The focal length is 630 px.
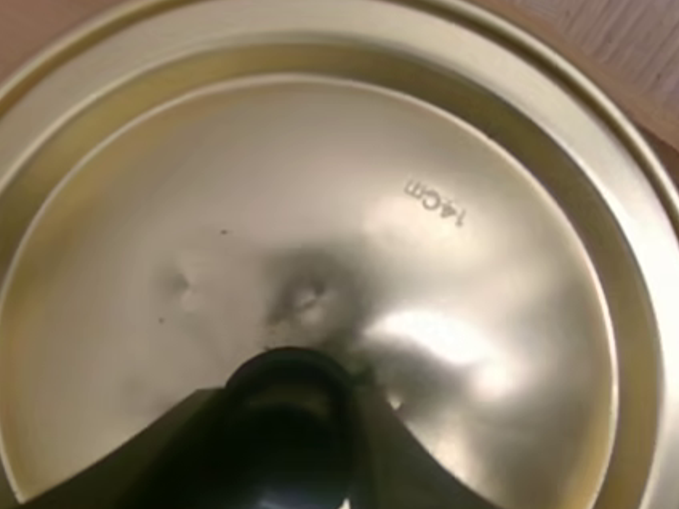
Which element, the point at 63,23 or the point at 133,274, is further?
the point at 63,23

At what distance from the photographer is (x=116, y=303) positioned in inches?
5.42

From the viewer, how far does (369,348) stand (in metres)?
0.135

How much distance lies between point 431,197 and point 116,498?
0.276ft

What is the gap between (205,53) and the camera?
0.126 metres

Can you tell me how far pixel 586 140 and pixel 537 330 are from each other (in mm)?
41

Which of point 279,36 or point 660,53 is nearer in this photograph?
point 279,36

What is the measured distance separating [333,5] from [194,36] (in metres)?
0.028

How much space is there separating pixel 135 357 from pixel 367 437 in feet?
0.213

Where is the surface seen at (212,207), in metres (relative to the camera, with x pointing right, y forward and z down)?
(-0.027, 0.135, -0.010)

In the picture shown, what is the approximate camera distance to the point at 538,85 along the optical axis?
121mm

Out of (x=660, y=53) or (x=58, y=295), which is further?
(x=660, y=53)

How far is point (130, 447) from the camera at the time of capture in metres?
0.097

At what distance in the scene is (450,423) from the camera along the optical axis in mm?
138

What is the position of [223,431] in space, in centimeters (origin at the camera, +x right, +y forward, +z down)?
(-2.0, 10.9, 3.1)

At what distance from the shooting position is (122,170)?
13.5cm

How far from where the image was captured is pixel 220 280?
5.35 inches
